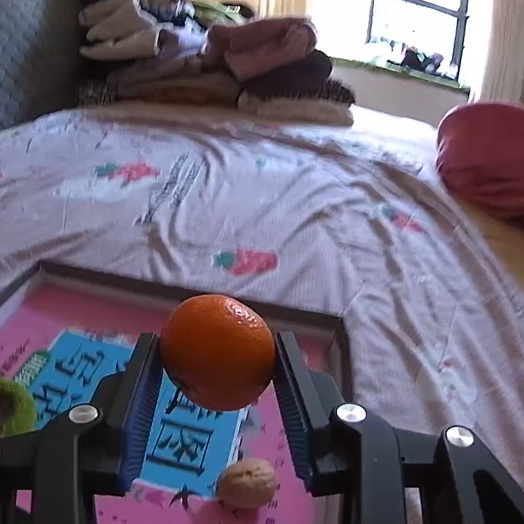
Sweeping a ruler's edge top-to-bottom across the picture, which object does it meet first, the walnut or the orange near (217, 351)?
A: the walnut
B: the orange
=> B
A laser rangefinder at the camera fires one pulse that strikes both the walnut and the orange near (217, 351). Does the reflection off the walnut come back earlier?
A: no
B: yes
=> A
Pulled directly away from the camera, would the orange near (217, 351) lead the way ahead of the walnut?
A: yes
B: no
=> B
